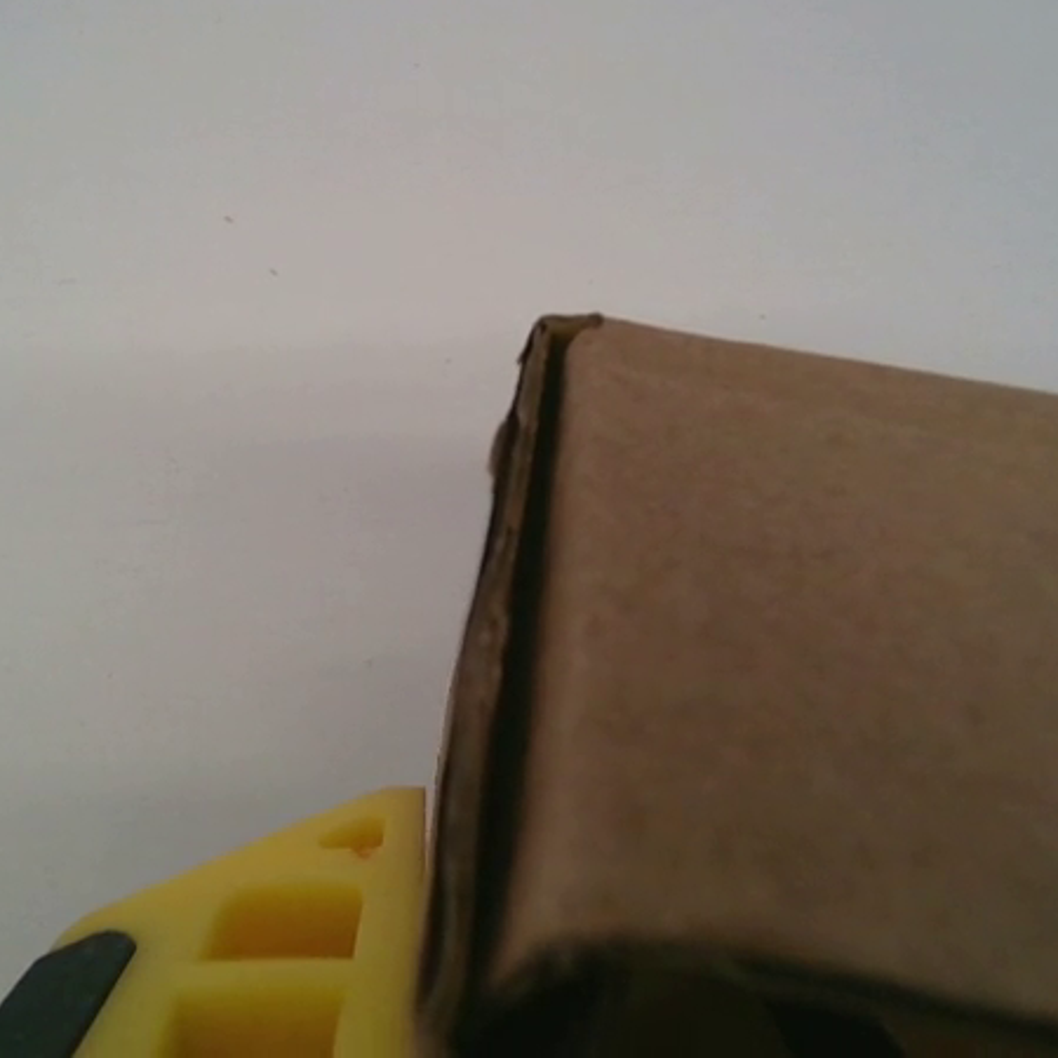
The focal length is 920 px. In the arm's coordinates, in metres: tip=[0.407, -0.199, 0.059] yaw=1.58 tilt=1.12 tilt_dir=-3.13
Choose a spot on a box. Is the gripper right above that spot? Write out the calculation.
Box: pixel (744, 871)
Going straight down, the gripper lands at: (445, 941)
Error right in the image ~ 0.022 m
Error up in the image ~ -0.010 m (measured parallel to the ground, though from here the point appears above the landing spot)
Image right, in the arm's axes = (cos(yaw), sin(yaw)) = (cos(1.58), sin(1.58)) = (-0.009, 1.000)
Image up, in the arm's axes = (-sin(yaw), cos(yaw)) = (-1.000, -0.009)
Move = error right * image right + error up * image up = 0.022 * (-0.009, 1.000) + (-0.010) * (-1.000, -0.009) = (0.010, 0.022) m
New position = tip + move = (0.407, -0.199) + (0.010, 0.022) = (0.417, -0.177) m
Distance to move = sqrt(0.010**2 + 0.022**2) = 0.024 m
Lined up (within 0.02 m)? 0.024 >= 0.02, so no
